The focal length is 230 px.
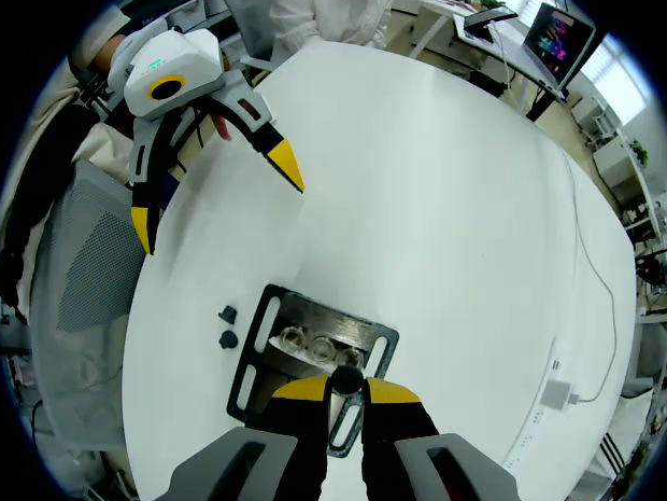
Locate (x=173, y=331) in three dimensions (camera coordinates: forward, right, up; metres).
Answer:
(0.201, -0.183, -0.087)

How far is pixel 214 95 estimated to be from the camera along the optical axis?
5.39 inches

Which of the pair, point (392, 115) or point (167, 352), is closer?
point (167, 352)

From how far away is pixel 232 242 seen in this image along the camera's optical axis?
8.92 inches

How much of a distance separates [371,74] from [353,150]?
197 millimetres

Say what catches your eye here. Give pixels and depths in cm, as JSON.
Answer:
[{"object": "dark rubber stopper", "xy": [348, 380], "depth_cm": 11.1}, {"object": "vials", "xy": [325, 348], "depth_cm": 15.5}]

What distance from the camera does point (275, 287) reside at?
0.21m

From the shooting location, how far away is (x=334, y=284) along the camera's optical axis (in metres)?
0.21

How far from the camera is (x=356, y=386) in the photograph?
0.11 m

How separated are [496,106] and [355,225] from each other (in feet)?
1.38

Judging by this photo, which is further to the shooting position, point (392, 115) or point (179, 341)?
point (392, 115)

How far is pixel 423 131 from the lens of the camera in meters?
0.27

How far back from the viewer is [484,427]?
6.64 inches

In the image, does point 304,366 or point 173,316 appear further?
point 173,316

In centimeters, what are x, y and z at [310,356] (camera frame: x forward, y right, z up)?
(15.4, -1.7, -7.7)

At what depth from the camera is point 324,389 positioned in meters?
0.08

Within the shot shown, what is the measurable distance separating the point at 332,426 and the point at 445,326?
14.7cm

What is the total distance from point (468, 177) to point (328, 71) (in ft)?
0.95
